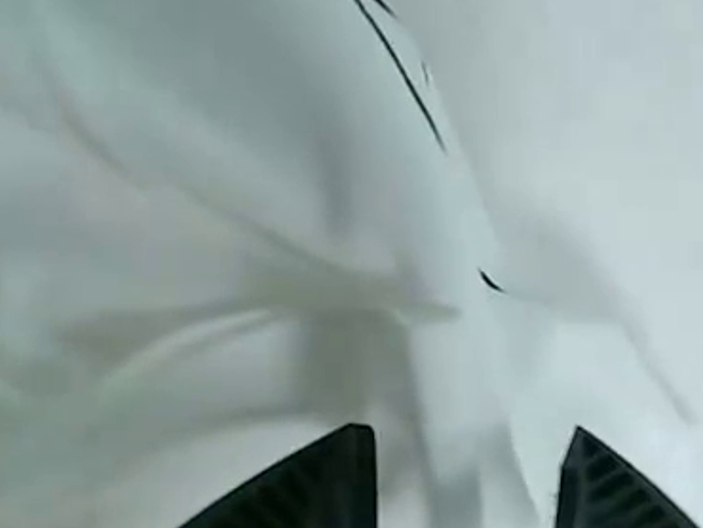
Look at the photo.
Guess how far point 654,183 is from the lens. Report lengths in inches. 6.6 in
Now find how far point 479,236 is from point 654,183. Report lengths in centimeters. 3.7 cm
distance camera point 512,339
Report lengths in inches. 6.3 in
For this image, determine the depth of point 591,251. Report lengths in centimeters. 16.8 cm
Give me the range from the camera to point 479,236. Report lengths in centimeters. 16.4 cm
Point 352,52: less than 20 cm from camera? yes
